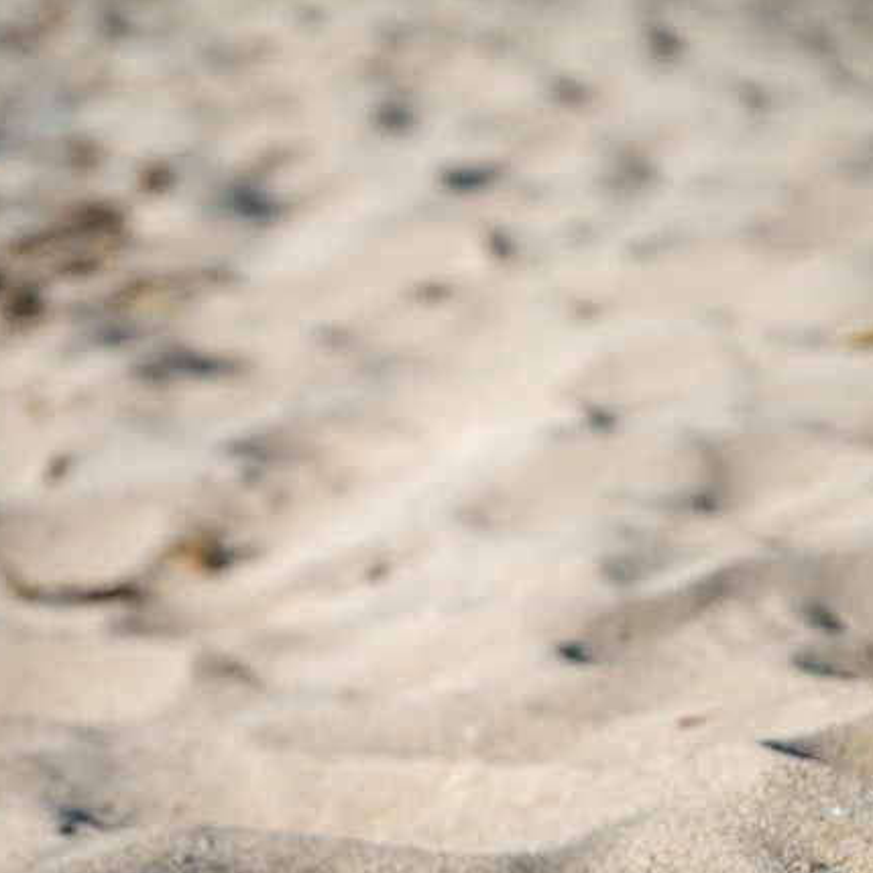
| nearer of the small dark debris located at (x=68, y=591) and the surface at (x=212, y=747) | The surface at (x=212, y=747). |
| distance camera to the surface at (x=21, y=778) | 821 millimeters. |
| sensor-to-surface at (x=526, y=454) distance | 1010 millimeters. |
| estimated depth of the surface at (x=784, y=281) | 1162 millimeters. |
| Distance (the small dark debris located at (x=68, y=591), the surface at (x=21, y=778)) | 193 millimeters. |
